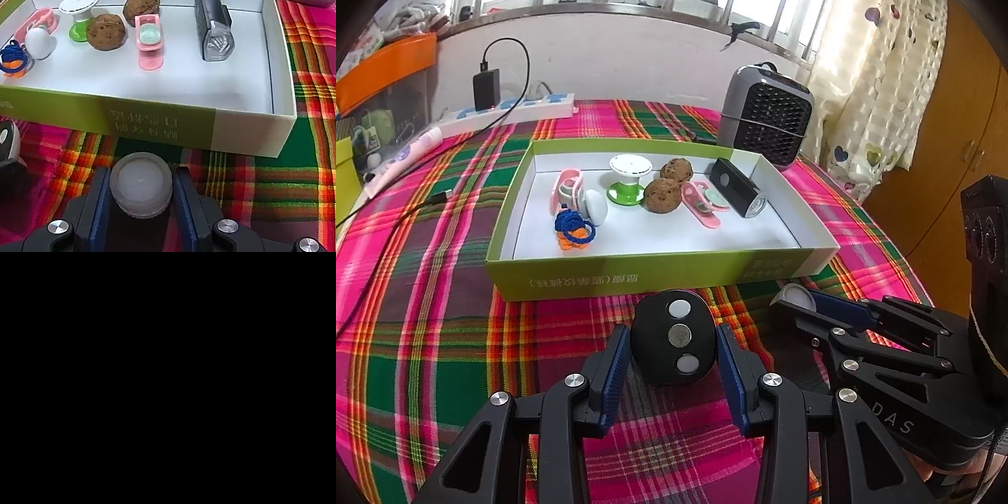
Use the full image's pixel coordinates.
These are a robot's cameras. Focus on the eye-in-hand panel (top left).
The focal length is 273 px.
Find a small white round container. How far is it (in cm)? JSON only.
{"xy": [141, 190], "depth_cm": 11.0}
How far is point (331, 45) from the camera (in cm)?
17.8
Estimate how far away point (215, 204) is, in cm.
9.2
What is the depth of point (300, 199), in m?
0.113
